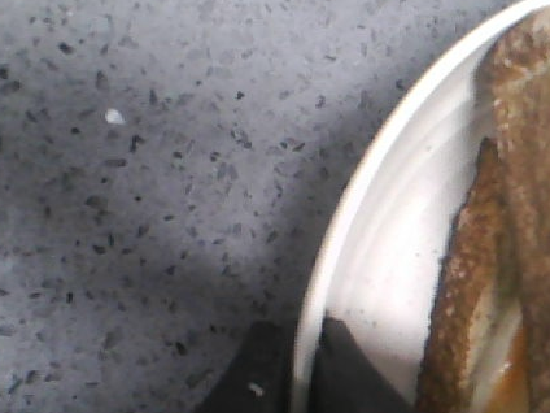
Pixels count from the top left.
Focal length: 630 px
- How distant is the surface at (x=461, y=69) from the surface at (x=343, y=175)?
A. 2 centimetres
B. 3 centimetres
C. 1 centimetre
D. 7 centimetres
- B
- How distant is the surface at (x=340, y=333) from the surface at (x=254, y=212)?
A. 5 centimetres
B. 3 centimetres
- B
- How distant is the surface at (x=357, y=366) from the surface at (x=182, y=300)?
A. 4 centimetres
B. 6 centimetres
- A
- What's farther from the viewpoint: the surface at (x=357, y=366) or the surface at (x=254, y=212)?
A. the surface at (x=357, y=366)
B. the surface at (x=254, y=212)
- B
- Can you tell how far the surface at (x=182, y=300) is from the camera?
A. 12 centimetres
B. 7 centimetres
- A
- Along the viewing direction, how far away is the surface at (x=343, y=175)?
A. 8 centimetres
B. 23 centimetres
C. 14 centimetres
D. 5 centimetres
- C
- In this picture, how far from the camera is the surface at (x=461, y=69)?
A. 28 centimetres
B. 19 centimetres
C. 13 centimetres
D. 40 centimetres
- C
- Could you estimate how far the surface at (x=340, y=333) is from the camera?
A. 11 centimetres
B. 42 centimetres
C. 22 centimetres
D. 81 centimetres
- A
